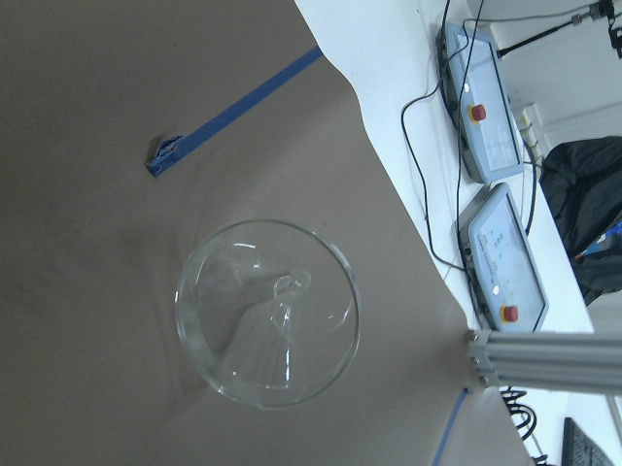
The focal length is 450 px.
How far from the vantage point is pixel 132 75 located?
0.289 m

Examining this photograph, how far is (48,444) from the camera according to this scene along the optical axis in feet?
0.738

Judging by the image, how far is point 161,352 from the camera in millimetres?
275

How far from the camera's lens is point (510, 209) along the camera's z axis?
2.899 ft

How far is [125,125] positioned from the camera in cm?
28.1

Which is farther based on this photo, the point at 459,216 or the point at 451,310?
the point at 459,216

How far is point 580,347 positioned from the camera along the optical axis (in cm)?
45.7

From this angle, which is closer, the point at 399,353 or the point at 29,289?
the point at 29,289

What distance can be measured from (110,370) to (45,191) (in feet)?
0.342

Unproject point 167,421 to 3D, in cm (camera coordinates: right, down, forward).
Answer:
(-8.6, 11.2, 27.0)

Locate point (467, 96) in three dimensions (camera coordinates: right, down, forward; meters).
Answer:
(0.281, -0.248, 0.809)

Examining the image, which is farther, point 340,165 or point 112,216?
point 340,165

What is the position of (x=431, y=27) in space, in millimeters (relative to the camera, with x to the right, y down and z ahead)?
(220, -377, 818)

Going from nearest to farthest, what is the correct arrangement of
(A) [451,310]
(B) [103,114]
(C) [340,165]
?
(B) [103,114], (C) [340,165], (A) [451,310]

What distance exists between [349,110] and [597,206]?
52.48 inches

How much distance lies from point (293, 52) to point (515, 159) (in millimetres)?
683

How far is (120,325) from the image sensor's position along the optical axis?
26.0 cm

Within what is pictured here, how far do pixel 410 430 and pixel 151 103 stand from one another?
0.368m

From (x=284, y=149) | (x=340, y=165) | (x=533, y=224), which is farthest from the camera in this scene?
(x=533, y=224)

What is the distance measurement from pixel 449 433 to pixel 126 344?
0.367 metres

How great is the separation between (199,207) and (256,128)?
0.086m

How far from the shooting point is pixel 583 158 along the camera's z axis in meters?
1.479

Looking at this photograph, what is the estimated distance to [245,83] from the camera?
0.355 metres
